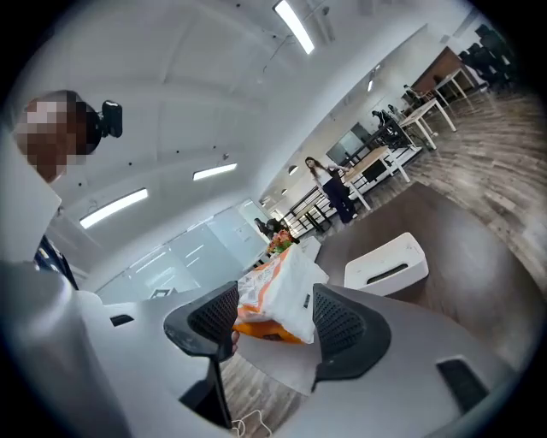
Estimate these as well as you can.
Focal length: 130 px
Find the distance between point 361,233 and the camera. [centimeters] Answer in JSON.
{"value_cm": 56.5}
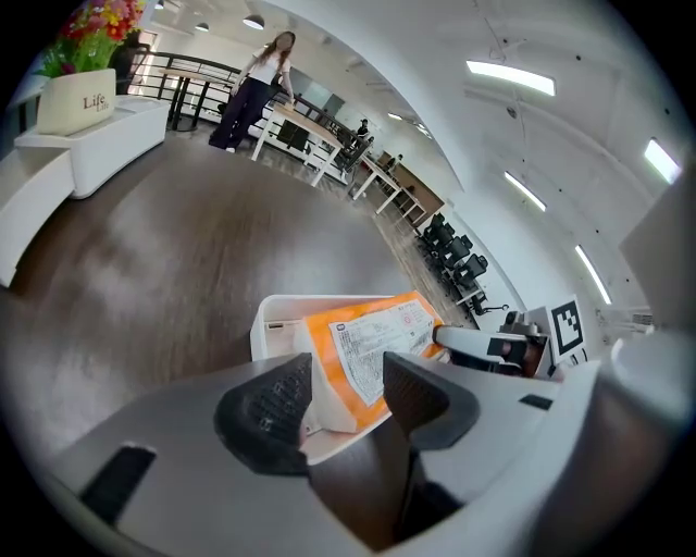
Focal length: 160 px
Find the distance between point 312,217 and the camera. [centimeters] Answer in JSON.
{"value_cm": 35.3}
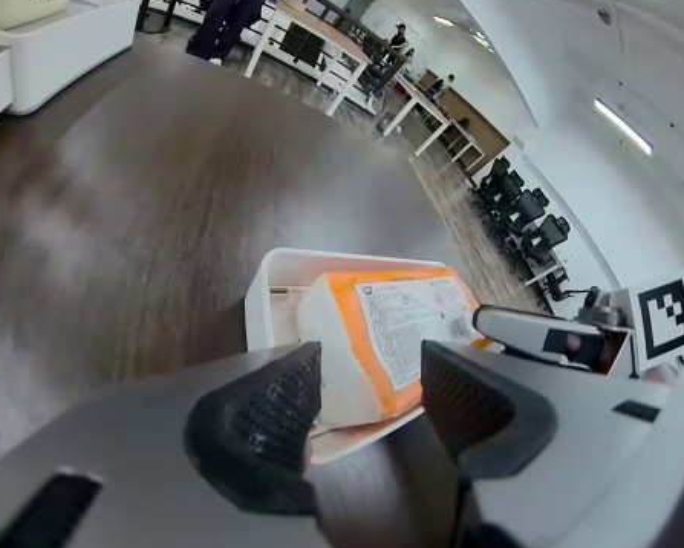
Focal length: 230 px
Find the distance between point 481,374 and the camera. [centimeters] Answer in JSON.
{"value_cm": 6.3}
